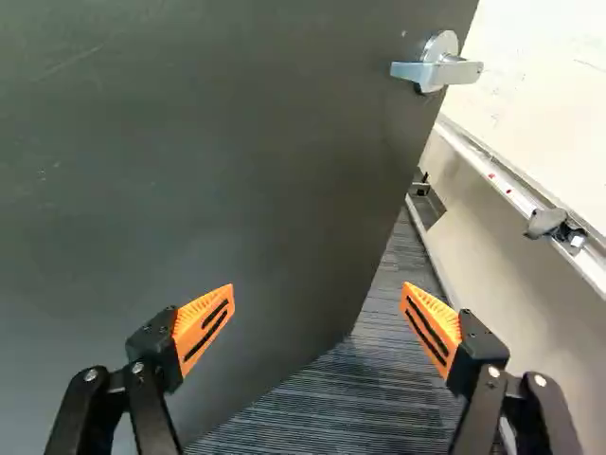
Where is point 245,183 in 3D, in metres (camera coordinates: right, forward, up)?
(-0.080, 0.280, 0.066)

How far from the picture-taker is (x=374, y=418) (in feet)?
2.620

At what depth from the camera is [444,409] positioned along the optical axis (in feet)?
2.732

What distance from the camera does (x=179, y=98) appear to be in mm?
194

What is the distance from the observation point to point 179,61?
0.180 metres

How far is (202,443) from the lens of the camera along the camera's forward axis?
2.333 ft

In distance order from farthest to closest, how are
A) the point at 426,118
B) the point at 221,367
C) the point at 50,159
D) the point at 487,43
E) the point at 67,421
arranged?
the point at 487,43 > the point at 221,367 > the point at 426,118 > the point at 50,159 > the point at 67,421

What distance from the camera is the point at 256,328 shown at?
50.2cm

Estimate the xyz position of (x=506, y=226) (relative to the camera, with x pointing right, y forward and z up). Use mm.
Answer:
(816, 931, 43)

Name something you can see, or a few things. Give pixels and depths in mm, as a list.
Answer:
- ledge [503, 185]: 764 mm

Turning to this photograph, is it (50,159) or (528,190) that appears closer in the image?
(50,159)

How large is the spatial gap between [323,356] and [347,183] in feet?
2.620

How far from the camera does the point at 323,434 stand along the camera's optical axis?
29.75 inches

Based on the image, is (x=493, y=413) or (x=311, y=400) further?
(x=311, y=400)

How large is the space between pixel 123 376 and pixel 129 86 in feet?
0.660

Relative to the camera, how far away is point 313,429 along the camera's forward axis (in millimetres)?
762

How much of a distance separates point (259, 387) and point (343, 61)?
86.8 cm

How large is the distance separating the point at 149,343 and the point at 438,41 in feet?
1.534
